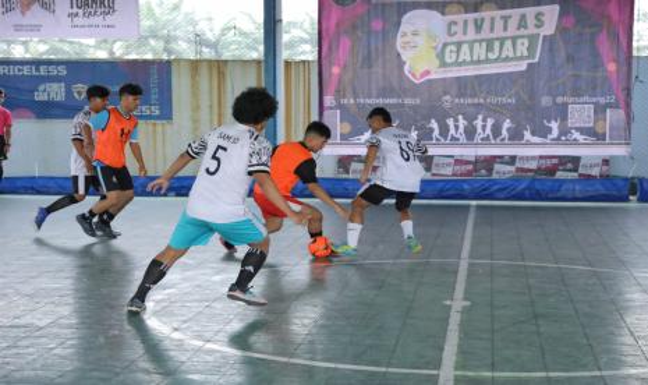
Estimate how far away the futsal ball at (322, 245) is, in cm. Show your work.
Edges: (307, 247), (333, 247)
Physical span ≈ 28.7 cm
Span in pixels = 333 − 307 = 26 px
Focal length ≈ 910 px
Distance from the camera = focal length × physical span / span in pixels = 910 × 28.7 / 26 = 1004.5 cm
